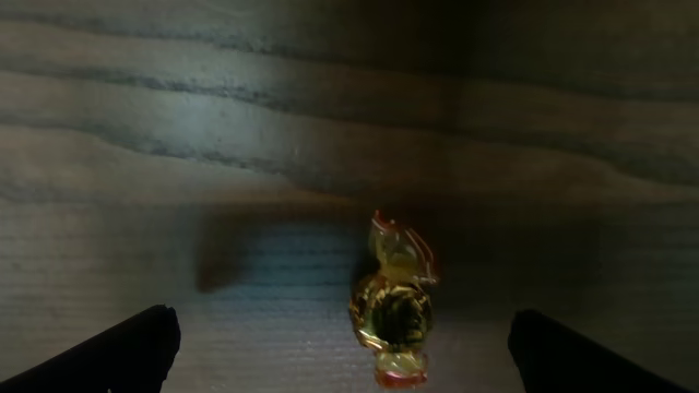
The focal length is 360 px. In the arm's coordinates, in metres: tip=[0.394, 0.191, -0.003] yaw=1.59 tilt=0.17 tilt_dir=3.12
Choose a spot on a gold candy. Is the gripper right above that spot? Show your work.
Gold candy: pixel (389, 305)
Spot straight below the gripper: (348, 308)
Gap right in the image ≈ 0.011 m
Gap up in the image ≈ 0.004 m
Image right, in the arm's axes = (cos(yaw), sin(yaw)) = (cos(1.59), sin(1.59)) = (-0.019, 1.000)
Image up, in the arm's axes = (-sin(yaw), cos(yaw)) = (-1.000, -0.019)
Move = gap right × image right + gap up × image up = 0.011 × (-0.019, 1.000) + 0.004 × (-1.000, -0.019) = (-0.004, 0.011) m
Target = tip + move = (0.394, 0.191) + (-0.004, 0.011) = (0.390, 0.202) m
Distance to move = √((-0.004)² + 0.011²) = 0.012 m
Lined up (within 0.02 m)? 0.012 < 0.02, so yes
